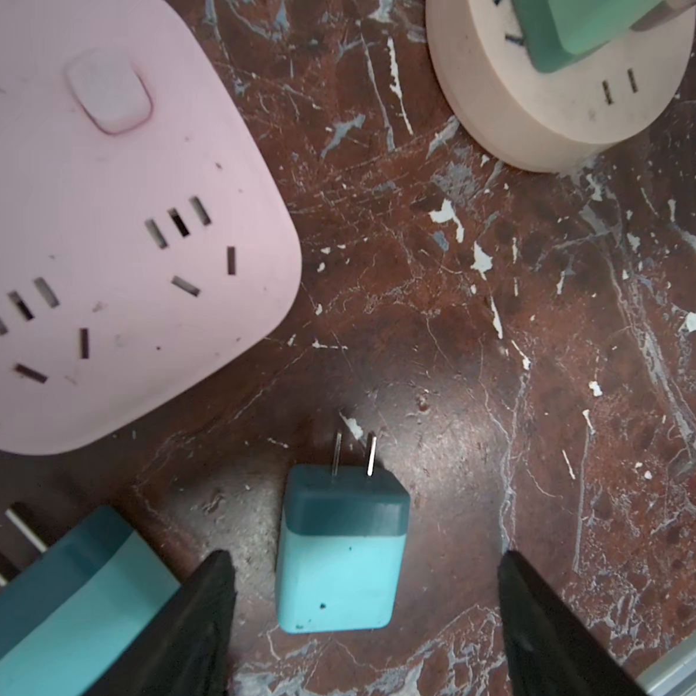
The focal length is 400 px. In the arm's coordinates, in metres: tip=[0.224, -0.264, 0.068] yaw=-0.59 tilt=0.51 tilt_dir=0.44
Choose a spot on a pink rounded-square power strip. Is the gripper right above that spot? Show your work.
Pink rounded-square power strip: pixel (61, 265)
Going straight down, the gripper lands at: (336, 516)
Gap right in the image ≈ -0.070 m
Gap up in the image ≈ 0.071 m
Image right, in the arm's axes = (cos(yaw), sin(yaw)) = (cos(-0.59), sin(-0.59)) = (0.831, -0.556)
Image up, in the arm's axes = (-sin(yaw), cos(yaw)) = (0.556, 0.831)
Move = gap right * image right + gap up * image up = -0.070 * (0.831, -0.556) + 0.071 * (0.556, 0.831) = (-0.019, 0.098) m
New position = tip + move = (0.224, -0.264) + (-0.019, 0.098) = (0.205, -0.166) m
Length of the move = sqrt((-0.019)^2 + 0.098^2) = 0.100 m
Lined up (within 0.02 m)? 0.100 >= 0.02, so no
